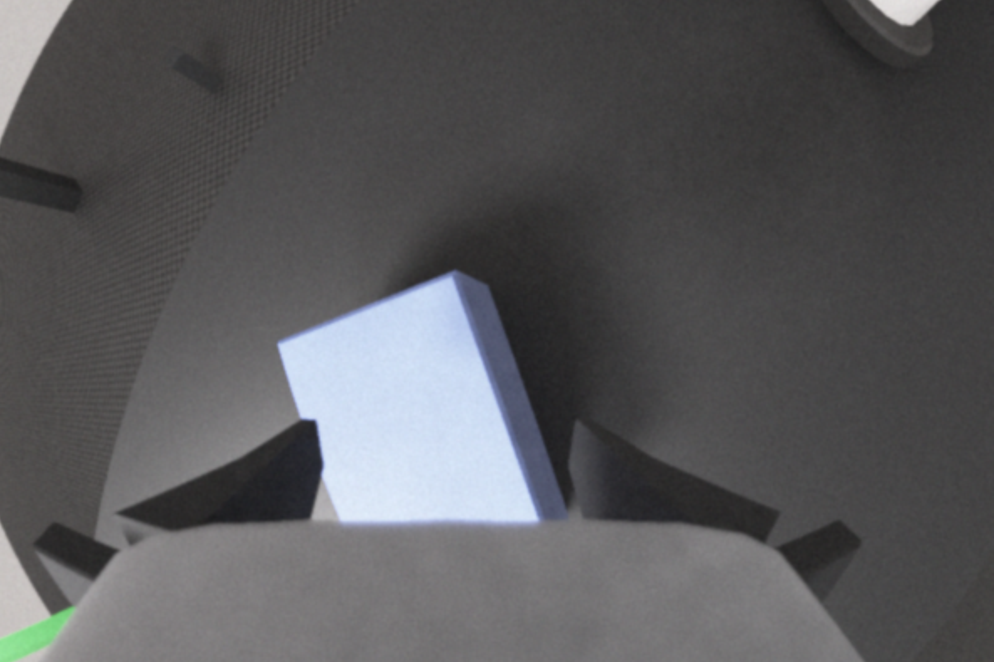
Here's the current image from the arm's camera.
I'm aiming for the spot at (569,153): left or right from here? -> Going by the photo, right.
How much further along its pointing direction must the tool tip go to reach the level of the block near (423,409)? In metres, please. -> Around 0.030 m forward.
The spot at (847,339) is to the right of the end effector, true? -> Yep.
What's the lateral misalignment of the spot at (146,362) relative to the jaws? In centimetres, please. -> It's 18.8 cm left.
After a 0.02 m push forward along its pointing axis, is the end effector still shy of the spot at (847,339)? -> Yep.
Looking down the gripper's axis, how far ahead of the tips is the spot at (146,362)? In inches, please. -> Close to 5.1 in.
